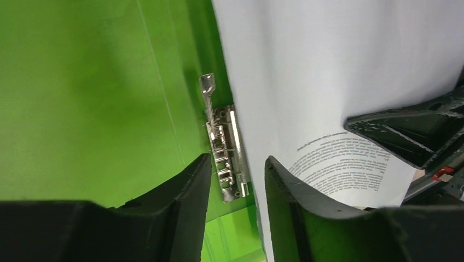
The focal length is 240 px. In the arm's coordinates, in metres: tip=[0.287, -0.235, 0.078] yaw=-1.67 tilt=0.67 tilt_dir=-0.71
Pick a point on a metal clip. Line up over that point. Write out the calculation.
Metal clip: pixel (222, 128)
Spot straight below the gripper: (205, 131)
Error right in the image: about 0.015 m
Error up in the image: about 0.001 m
Image right, in the arm's axes = (cos(yaw), sin(yaw)) = (cos(-1.67), sin(-1.67)) = (-0.099, -0.995)
Image up, in the arm's axes = (-sin(yaw), cos(yaw)) = (0.995, -0.099)
Move = error right * image right + error up * image up = 0.015 * (-0.099, -0.995) + 0.001 * (0.995, -0.099) = (0.000, -0.015) m
New position = tip + move = (0.287, -0.235) + (0.000, -0.015) = (0.287, -0.250) m
Length of the move = sqrt(0.000^2 + (-0.015)^2) = 0.015 m
Lined up to begin with (within 0.02 m)? 0.015 < 0.02, so yes
